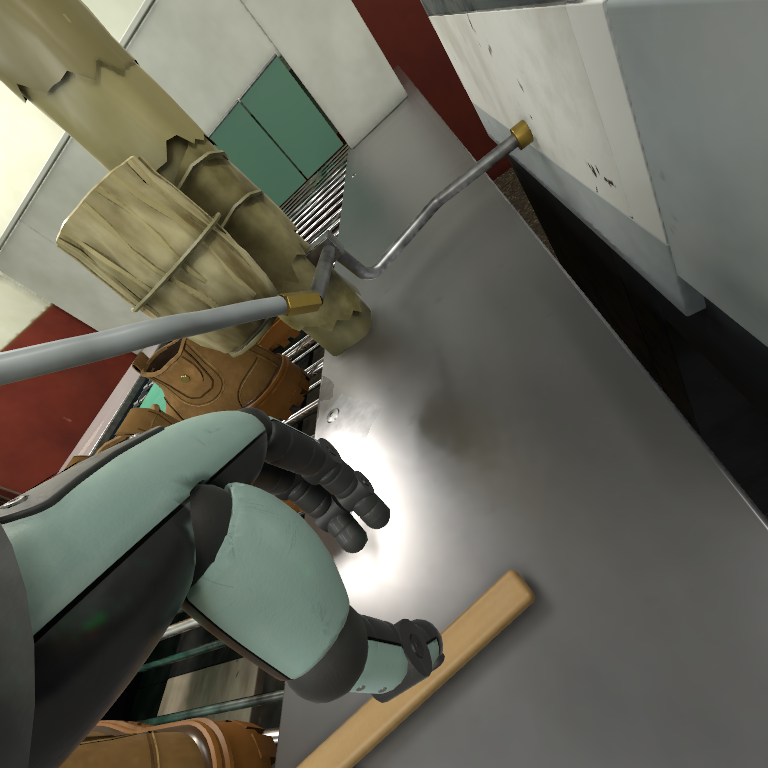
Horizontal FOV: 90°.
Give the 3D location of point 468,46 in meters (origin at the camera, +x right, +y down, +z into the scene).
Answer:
(0.096, -0.383, 0.434)

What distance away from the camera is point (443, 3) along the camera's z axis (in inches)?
16.96

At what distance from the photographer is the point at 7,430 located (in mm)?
2093

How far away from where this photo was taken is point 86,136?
0.283 meters

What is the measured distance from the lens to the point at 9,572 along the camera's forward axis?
4.0 cm

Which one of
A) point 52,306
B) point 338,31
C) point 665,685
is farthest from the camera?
point 52,306

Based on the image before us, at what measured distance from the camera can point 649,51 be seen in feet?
0.479

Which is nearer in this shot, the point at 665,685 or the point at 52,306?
the point at 665,685

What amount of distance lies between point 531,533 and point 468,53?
1.766ft

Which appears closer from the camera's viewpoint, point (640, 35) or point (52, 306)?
point (640, 35)

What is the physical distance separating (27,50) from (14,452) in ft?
8.555

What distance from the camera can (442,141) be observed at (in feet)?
2.138

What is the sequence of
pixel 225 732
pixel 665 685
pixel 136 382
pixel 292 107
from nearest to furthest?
pixel 665 685
pixel 225 732
pixel 292 107
pixel 136 382

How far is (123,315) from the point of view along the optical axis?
152.9cm

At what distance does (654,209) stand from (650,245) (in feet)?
0.145

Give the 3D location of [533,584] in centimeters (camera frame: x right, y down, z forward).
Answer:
(7.0, 9.4, 17.9)

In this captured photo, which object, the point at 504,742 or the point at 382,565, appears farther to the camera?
the point at 382,565

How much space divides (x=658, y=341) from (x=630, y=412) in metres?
0.298

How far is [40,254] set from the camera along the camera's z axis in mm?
1348

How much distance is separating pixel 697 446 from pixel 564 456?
2.21 inches

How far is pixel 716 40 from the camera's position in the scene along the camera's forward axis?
115 mm

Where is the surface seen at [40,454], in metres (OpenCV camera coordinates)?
(-1.940, 0.398, 2.160)

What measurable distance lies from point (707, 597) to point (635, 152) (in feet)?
0.691
